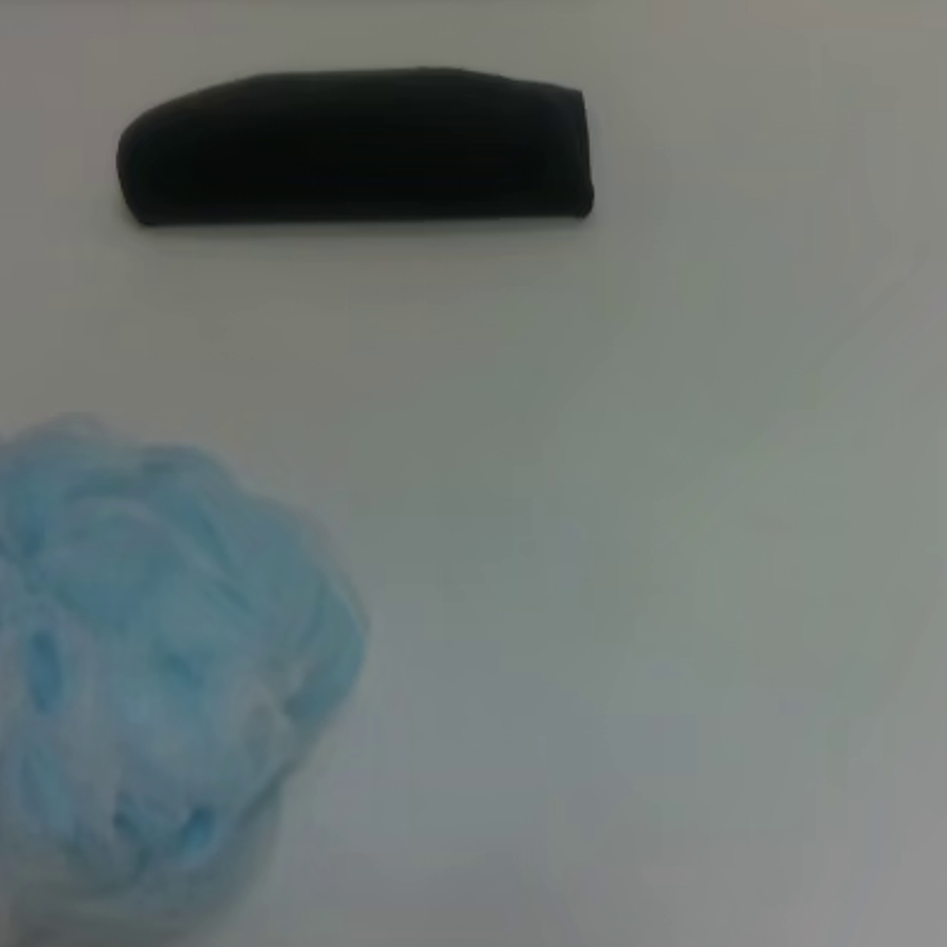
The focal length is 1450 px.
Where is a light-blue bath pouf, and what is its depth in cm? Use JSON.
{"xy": [133, 638], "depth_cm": 32.7}
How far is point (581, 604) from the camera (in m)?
0.442
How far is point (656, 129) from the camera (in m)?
0.561
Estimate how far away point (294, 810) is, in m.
0.409
